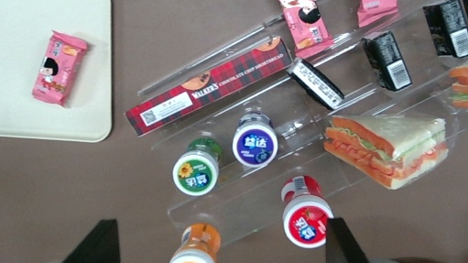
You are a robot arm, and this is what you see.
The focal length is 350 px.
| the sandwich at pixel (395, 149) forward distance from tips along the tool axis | 178 mm |
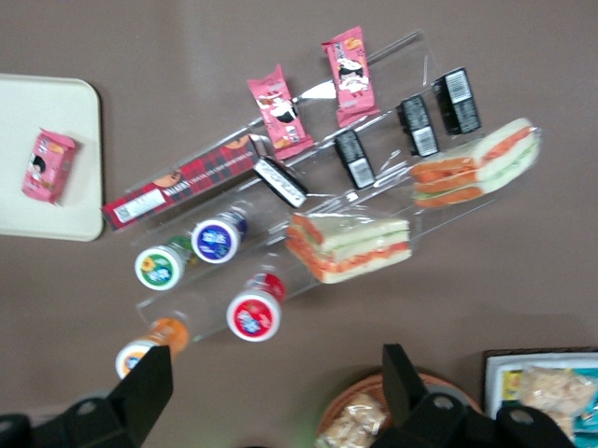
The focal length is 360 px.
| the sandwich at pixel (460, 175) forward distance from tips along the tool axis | 199 mm |
